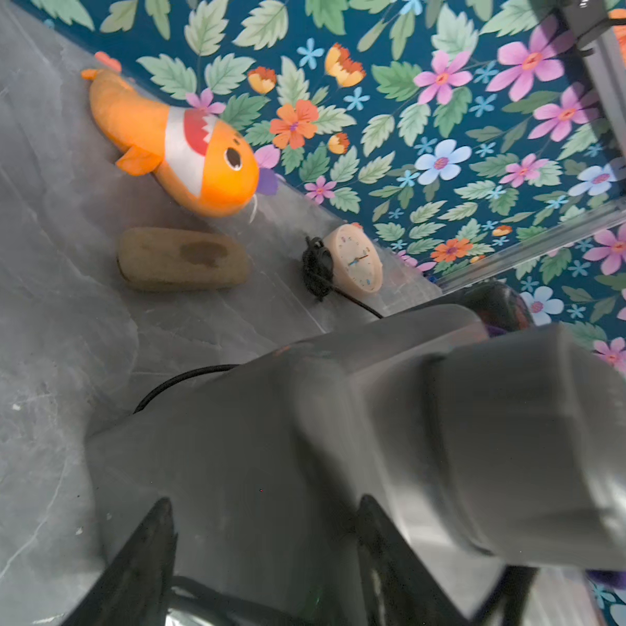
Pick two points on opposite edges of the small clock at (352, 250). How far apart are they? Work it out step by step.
Actual size: about 12.4 cm
Opposite edges: (347, 224), (362, 295)
Size in the image = sqrt((362 - 347)^2 + (295 - 224)^2) = 73 px
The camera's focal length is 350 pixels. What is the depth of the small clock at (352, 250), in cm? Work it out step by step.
Distance = focal length * actual size / size in the image = 350 * 12.4 / 73 = 59.5 cm
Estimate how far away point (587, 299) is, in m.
0.702
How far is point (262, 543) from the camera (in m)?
0.119
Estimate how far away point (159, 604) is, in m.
0.081
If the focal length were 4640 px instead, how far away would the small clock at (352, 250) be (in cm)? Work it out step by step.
Distance = focal length * actual size / size in the image = 4640 * 12.4 / 73 = 788.2 cm
